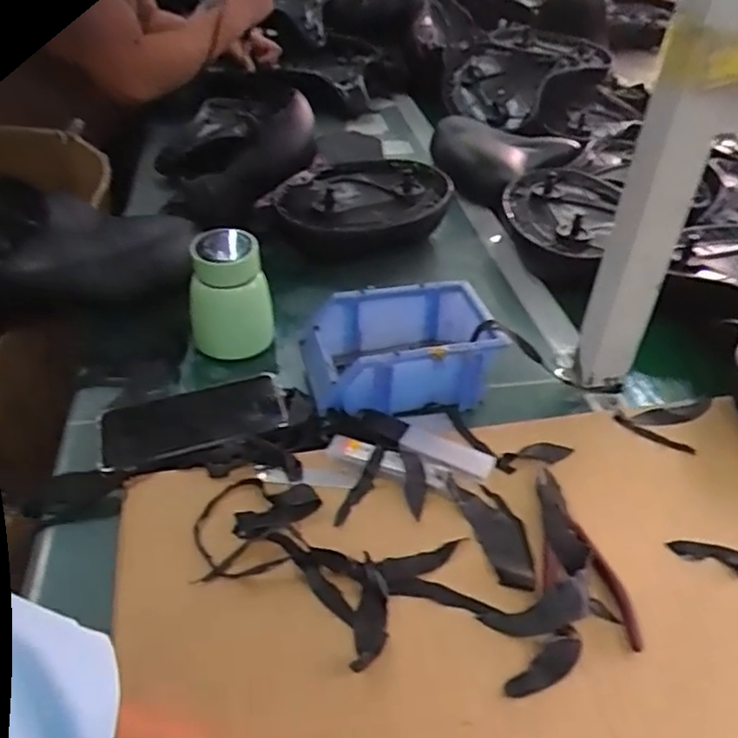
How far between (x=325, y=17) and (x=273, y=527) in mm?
1666

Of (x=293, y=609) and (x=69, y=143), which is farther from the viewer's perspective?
(x=69, y=143)

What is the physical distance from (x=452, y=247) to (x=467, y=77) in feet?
1.845

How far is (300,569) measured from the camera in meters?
0.483

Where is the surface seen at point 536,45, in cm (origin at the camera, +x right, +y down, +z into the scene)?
(37.3, -72.2, 147.1)

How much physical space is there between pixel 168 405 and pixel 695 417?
1.664ft

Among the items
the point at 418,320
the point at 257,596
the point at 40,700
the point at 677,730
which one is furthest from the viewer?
the point at 418,320

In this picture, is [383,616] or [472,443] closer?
[383,616]

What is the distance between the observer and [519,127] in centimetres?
124.7

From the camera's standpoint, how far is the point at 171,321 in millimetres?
710

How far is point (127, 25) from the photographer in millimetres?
1110

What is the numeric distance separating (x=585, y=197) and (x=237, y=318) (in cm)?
56.4

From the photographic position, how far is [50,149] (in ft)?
3.504

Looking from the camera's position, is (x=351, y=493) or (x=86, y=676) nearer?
(x=86, y=676)

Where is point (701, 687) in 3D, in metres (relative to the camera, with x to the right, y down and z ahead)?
(0.215, 0.206, 0.427)

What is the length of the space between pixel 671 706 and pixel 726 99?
1.394 feet

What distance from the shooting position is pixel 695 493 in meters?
0.558

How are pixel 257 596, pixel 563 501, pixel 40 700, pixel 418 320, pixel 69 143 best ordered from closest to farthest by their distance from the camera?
pixel 40 700 → pixel 257 596 → pixel 563 501 → pixel 418 320 → pixel 69 143

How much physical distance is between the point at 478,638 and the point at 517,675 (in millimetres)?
33

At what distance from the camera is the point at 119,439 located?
23.34 inches

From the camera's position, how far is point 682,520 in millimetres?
529

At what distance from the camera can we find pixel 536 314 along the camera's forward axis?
2.843 feet

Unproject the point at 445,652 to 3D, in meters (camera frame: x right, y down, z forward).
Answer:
(0.051, 0.189, 0.439)
